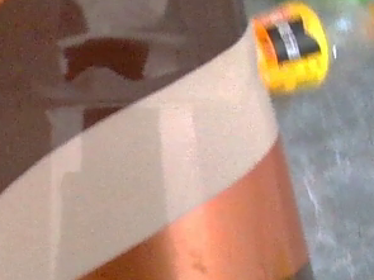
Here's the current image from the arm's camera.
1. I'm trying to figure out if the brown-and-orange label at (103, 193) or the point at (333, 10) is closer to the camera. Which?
It's the brown-and-orange label at (103, 193).
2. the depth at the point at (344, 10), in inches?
15.9 inches.
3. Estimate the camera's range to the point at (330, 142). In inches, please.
Roughly 15.6 inches from the viewpoint.
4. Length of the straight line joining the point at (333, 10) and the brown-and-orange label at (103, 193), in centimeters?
Close to 39.0 centimeters.
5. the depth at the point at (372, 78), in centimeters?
42.4 centimeters from the camera.
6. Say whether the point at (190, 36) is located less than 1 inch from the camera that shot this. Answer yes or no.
No
